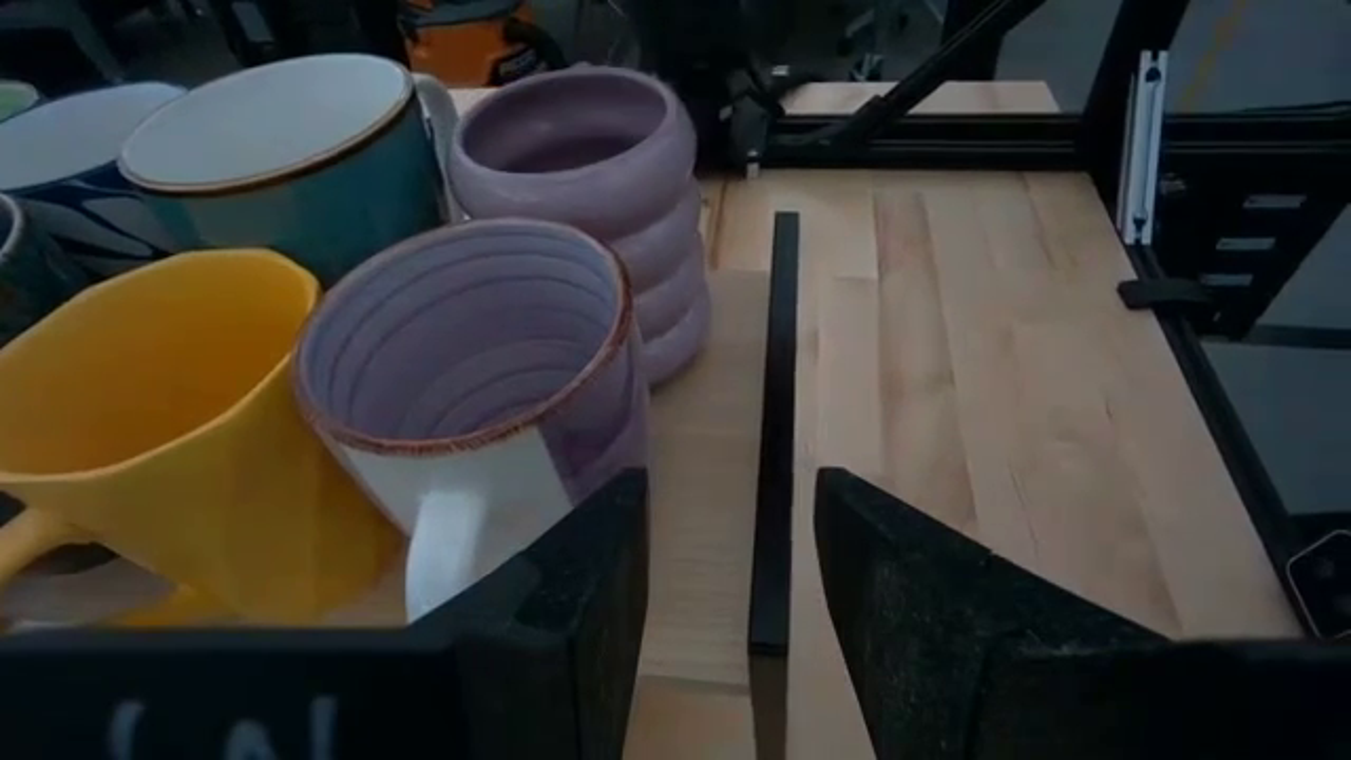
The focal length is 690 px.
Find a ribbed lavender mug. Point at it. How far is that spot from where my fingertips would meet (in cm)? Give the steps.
Where the fingertips would meet: at (743, 506), depth: about 11.0 cm
Ribbed lavender mug: at (471, 383), depth: about 22.6 cm
Ahead = object depth - fingertip depth = 22.6 - 11.0 = 11.6 cm
Right of the fingertips: about -7.9 cm
Down from the fingertips: about -2.0 cm
Distance = sqrt(ahead^2 + right^2 + down^2) = sqrt(11.6^2 + (-7.9)^2 + (-2.0)^2) = 14.2 cm
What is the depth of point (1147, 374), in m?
0.484
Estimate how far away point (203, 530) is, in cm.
17.4
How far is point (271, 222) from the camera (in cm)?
20.4
